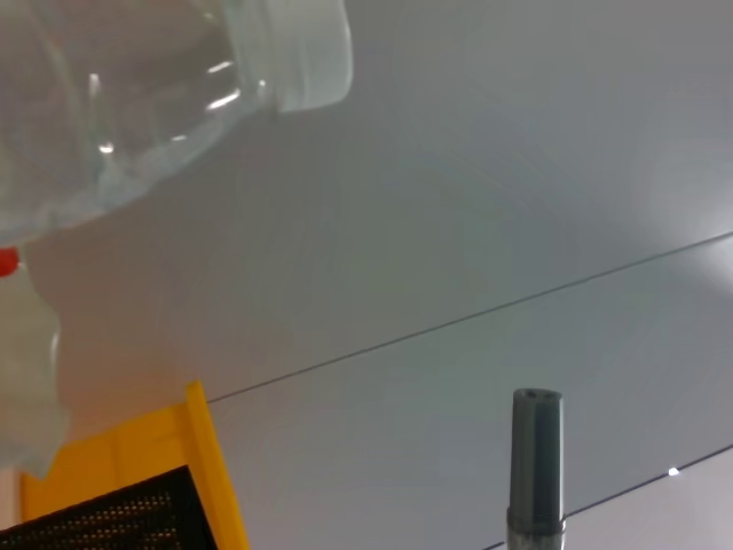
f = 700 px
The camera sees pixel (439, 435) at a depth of 0.692 metres.
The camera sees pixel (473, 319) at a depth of 0.609 metres.
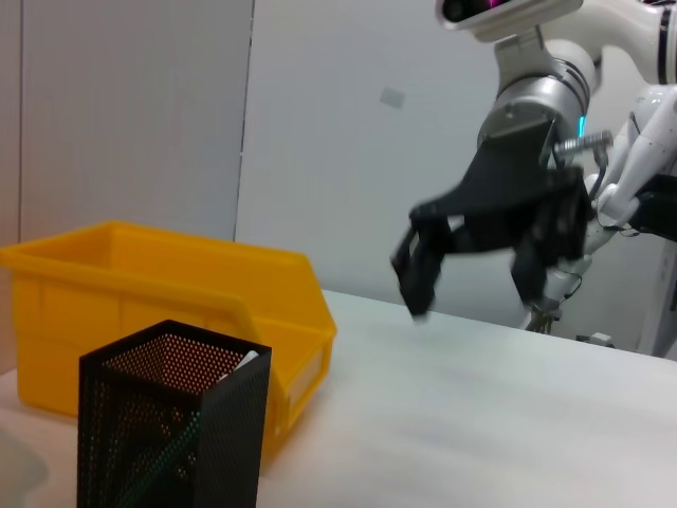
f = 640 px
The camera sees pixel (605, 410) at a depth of 0.599 metres.
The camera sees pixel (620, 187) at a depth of 1.789 metres.
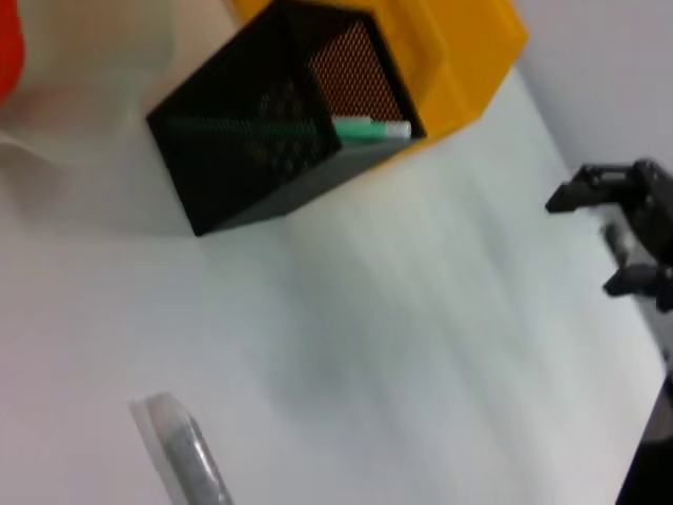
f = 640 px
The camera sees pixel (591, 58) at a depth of 0.749 metres.
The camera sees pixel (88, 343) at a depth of 0.275 metres.
